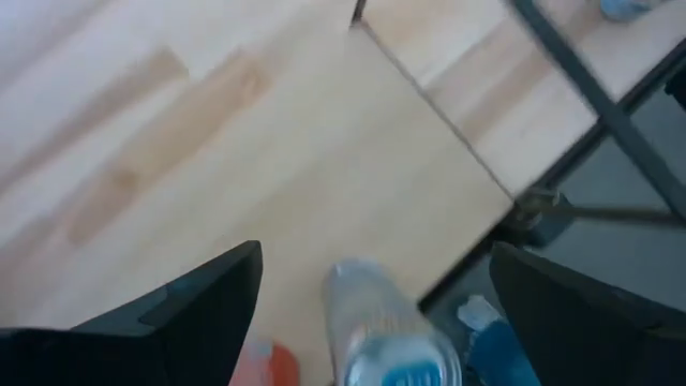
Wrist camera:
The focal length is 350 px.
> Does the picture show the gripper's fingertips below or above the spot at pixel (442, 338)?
The gripper's fingertips appear above the spot at pixel (442, 338) in the picture.
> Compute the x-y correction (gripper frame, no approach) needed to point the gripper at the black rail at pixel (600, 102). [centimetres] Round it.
The gripper should go 10 centimetres right and 4 centimetres up.
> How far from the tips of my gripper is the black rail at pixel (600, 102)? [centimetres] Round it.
It's 12 centimetres.
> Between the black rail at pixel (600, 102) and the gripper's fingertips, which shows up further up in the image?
In the image, the black rail at pixel (600, 102) appears further up.
